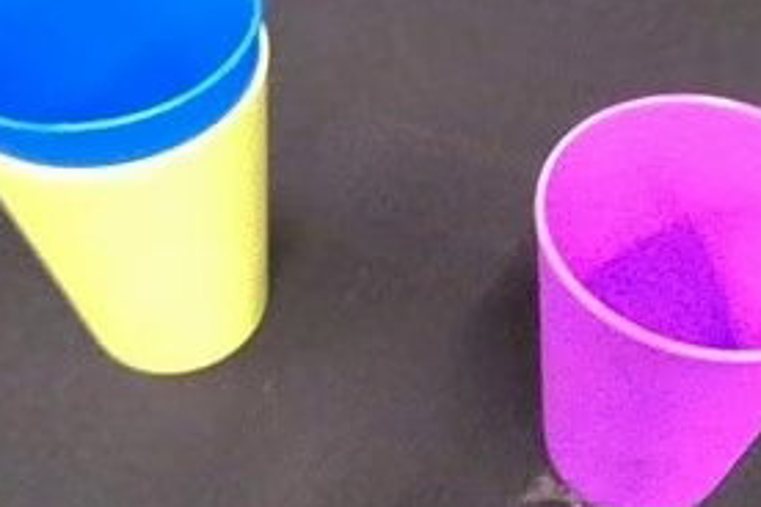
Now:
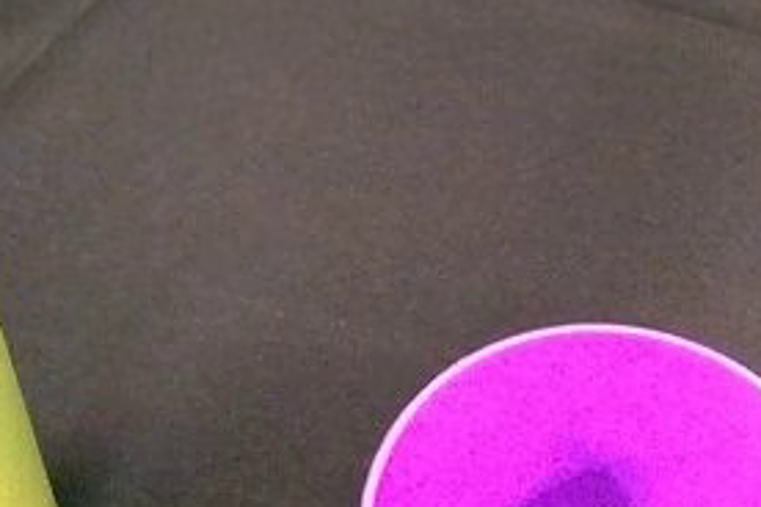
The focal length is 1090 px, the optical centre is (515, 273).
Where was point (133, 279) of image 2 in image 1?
[309, 100]
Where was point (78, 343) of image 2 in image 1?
hidden
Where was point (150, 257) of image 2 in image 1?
[322, 85]
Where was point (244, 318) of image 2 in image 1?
[397, 134]
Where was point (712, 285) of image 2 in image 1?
out of view
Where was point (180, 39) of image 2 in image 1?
out of view
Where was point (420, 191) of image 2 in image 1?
[539, 51]
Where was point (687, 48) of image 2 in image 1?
out of view
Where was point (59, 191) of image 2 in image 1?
hidden
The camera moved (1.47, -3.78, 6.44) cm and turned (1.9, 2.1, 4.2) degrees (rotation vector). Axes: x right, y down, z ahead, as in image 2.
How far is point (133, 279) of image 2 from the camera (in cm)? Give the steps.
Same point in image 1: (309, 100)
Lens distortion: small
Corrected for the turn = (309, 100) rotated by (-1.9, -2.1, -4.2) degrees = (257, 153)
Parallax in y = 153 − 279 = -126 px
Pixels from centre = 153 − 273 = -120 px
Depth = (focal length × move down − pixels from centre × move ahead) ÷ parallax = (1090 × (-3.78) − (-120) × 6.44) ÷ (-126) = (-4120.2 − (-772.8)) ÷ (-126) = -3347.4 ÷ (-126) = 26.6 cm
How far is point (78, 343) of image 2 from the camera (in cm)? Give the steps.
Same point in image 1: hidden, so can't triangulate
Depth by eye ≈ 24.9 cm
